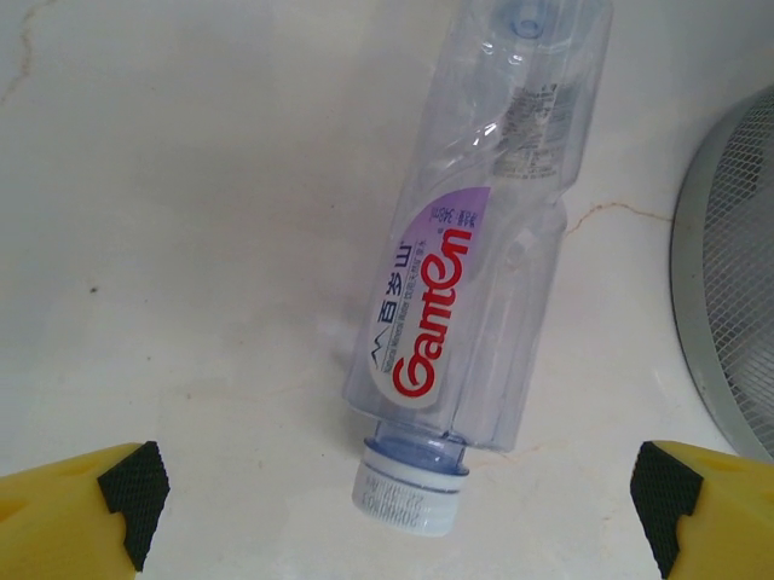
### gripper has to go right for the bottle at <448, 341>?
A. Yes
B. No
A

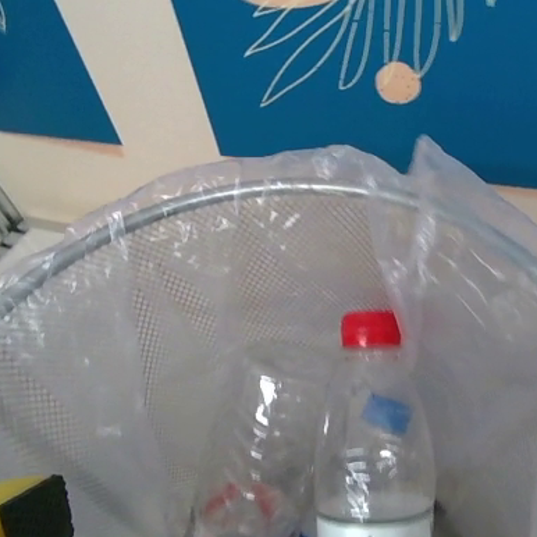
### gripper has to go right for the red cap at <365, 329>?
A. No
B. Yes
B

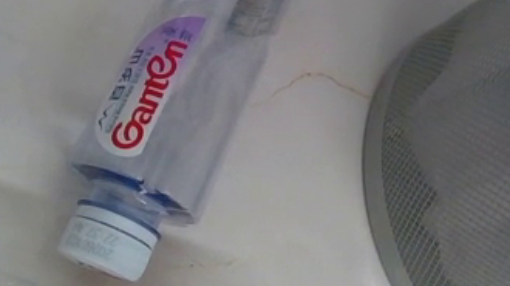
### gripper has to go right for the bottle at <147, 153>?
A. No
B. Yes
A

